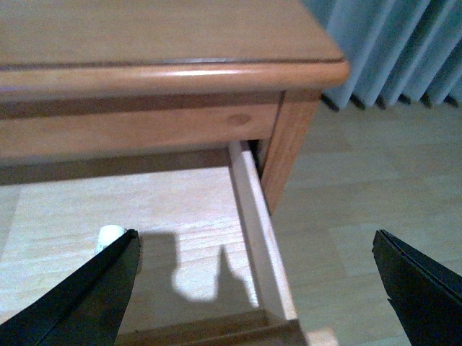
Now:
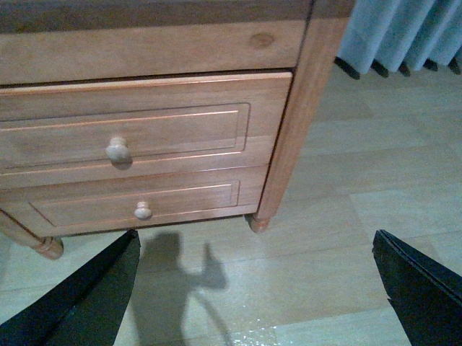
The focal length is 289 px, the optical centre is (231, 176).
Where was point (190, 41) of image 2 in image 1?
[173, 121]
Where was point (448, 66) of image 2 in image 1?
[420, 101]
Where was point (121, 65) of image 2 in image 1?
[108, 140]
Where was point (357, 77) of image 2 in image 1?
[337, 109]
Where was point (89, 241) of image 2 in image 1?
hidden
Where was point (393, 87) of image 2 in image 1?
[370, 120]
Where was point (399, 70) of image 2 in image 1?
[375, 104]
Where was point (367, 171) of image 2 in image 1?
[345, 205]
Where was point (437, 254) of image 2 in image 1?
hidden
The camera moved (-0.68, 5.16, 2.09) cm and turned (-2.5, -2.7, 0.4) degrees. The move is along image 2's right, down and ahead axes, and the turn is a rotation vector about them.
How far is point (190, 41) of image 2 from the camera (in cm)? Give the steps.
Match in image 1: (173, 121)
Lens distortion: small
With the camera's turn undone = (173, 121) rotated by (2.5, 2.7, -0.4) degrees = (186, 109)
Shift in y = 109 - 41 = 68 px
Pixels from centre = 109 - 176 = -67 px
Depth = (focal length * move down - pixels from centre * move ahead) / shift = (289 * 5.16 - (-67) * 2.09) / 68 = (1491.24 - (-140.03)) / 68 = 1631.27 / 68 = 24.0 cm
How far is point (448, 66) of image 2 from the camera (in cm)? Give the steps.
Match in image 1: (420, 101)
Lens distortion: small
With the camera's turn undone = (420, 101) rotated by (2.5, 2.7, -0.4) degrees = (442, 83)
Shift in y = 83 - 66 = 17 px
Pixels from centre = 83 - 176 = -93 px
Depth = (focal length * move down - pixels from centre * move ahead) / shift = (289 * 5.16 - (-93) * 2.09) / 17 = (1491.24 - (-194.37)) / 17 = 1685.61 / 17 = 99.2 cm
